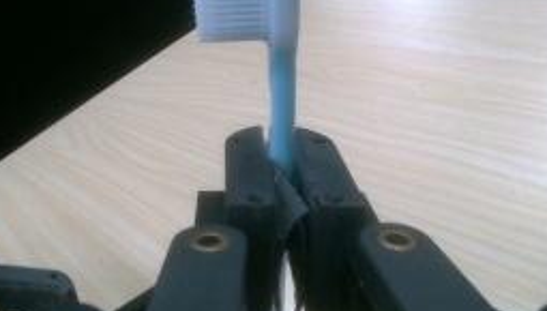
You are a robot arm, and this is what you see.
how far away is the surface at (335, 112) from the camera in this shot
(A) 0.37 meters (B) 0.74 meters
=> A
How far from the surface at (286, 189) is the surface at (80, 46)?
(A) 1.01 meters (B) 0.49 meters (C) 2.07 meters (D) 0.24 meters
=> A
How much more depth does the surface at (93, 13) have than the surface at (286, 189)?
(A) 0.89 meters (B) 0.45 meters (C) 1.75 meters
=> A
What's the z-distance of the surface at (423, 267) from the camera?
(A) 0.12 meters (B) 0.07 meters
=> B
